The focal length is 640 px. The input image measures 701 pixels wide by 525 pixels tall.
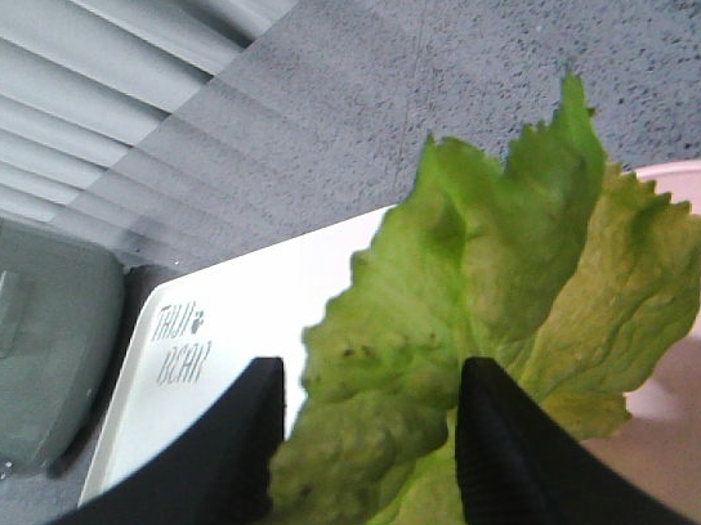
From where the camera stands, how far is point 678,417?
0.179 m

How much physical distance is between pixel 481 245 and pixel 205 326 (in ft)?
1.319

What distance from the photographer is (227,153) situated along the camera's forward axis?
2.015 feet

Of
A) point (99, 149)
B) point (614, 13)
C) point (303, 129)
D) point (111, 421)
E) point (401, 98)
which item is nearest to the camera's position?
point (614, 13)

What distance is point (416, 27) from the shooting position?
15.98 inches

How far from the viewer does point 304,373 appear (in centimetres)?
10.9

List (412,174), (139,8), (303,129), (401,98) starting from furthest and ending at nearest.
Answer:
(139,8)
(303,129)
(401,98)
(412,174)

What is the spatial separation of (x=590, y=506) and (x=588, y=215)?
53 mm

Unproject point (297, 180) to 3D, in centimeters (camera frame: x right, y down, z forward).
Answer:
(-3.9, -5.9, 46.2)

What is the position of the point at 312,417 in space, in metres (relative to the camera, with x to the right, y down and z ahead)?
(-0.006, 0.025, 0.105)

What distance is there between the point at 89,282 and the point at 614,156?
50.0 centimetres

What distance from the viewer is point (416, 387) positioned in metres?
0.110

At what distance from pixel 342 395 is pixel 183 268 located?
1.619ft

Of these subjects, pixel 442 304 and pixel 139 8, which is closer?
pixel 442 304

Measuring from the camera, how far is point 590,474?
79 mm

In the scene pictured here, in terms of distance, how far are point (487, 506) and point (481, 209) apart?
0.152ft

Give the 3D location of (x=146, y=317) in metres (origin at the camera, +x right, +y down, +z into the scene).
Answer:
(-0.179, 0.048, 0.572)

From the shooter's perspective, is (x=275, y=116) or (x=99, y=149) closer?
(x=275, y=116)

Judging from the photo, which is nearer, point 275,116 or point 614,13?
point 614,13

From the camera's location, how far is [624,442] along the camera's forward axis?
18.9 centimetres

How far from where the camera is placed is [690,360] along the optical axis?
0.593 feet

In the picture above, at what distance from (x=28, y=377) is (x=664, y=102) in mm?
541

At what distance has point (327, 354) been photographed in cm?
10.8
